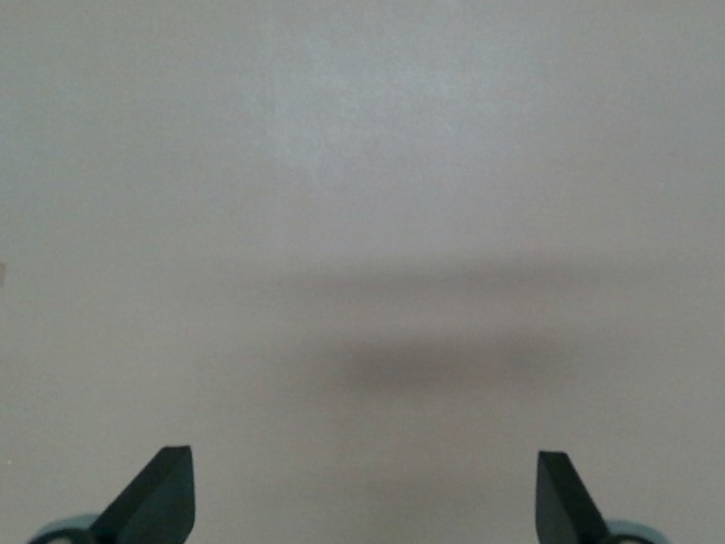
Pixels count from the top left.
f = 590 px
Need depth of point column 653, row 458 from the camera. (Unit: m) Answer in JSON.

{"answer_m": 0.562}

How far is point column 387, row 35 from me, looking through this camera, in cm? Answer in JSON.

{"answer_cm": 51.7}

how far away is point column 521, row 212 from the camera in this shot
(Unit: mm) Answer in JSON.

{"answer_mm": 533}

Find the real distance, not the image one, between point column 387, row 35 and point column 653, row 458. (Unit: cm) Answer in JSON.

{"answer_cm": 48.0}

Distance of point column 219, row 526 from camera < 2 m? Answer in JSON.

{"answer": true}

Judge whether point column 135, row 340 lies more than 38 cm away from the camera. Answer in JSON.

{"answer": true}

